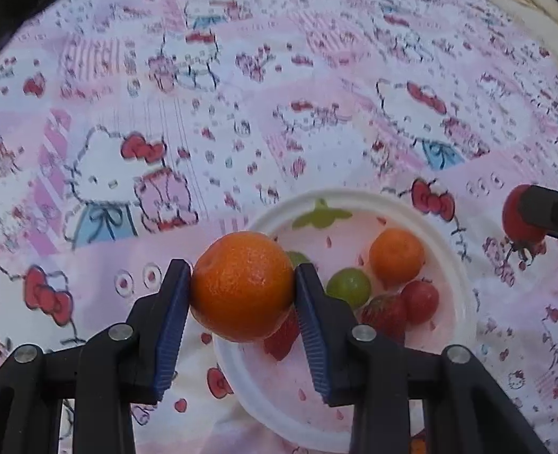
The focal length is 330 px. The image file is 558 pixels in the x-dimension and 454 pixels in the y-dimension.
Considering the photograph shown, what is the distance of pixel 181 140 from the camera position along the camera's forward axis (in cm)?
27.8

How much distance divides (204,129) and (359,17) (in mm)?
340

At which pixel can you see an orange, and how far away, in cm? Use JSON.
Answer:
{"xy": [242, 285], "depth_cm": 10.5}

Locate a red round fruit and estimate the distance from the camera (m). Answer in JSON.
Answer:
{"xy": [421, 300], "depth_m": 0.222}

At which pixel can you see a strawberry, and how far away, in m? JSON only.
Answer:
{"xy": [385, 314], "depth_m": 0.209}

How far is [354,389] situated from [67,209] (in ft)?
0.797

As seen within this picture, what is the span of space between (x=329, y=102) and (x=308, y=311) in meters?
0.287

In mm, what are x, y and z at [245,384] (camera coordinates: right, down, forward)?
(-18, 96, 181)

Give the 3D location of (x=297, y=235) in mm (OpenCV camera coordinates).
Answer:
(14, 7, 253)

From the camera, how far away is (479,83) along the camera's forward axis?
0.381 m

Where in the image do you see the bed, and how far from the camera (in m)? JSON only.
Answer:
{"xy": [291, 102], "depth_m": 0.329}

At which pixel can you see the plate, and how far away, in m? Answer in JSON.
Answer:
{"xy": [458, 272], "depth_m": 0.236}

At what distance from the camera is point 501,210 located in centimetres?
27.3

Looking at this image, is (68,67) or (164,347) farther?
(68,67)

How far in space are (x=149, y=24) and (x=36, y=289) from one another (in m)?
0.405

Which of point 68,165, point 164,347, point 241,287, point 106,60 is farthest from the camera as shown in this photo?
point 106,60

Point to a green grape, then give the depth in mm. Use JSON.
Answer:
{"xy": [348, 284], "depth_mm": 222}

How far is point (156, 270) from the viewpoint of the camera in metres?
0.216

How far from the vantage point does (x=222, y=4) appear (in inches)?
17.21

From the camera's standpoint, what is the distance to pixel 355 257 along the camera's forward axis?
0.259m

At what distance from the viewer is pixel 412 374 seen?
71 millimetres

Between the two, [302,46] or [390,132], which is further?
[302,46]

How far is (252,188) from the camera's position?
10.34 inches
